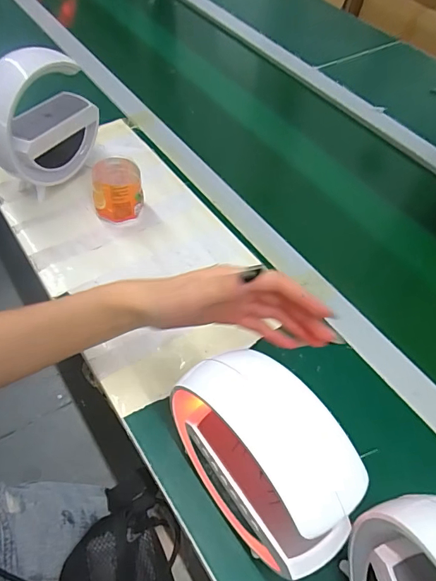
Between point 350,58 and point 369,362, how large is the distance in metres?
0.679

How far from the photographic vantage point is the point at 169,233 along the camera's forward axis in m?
0.554

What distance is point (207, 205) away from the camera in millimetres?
595

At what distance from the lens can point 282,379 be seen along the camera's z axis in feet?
0.882

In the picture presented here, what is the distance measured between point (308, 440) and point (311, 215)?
1.950 feet

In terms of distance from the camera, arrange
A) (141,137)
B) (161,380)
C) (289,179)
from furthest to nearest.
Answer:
1. (289,179)
2. (141,137)
3. (161,380)

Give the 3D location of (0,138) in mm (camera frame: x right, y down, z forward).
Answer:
(-262, -181, 499)

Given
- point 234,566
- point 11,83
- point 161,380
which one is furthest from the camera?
point 11,83

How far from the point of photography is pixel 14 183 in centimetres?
56.6

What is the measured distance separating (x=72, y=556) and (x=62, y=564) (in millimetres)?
14

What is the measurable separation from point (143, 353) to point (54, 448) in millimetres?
802

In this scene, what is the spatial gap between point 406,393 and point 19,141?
513mm

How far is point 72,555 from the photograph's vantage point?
429mm

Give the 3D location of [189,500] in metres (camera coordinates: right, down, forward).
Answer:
(-0.026, 0.183, 0.363)

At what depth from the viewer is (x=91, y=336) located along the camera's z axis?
14.70 inches

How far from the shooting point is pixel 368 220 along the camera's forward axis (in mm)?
734

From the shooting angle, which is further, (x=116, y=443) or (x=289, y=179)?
(x=116, y=443)

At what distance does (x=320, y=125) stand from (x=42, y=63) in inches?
20.56

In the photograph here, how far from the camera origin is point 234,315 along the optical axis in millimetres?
363

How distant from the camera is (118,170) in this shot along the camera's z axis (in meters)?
0.546

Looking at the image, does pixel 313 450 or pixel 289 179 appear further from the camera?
pixel 289 179

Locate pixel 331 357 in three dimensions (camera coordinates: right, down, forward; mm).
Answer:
(122, 75, 480)

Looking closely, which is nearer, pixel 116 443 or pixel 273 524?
pixel 273 524
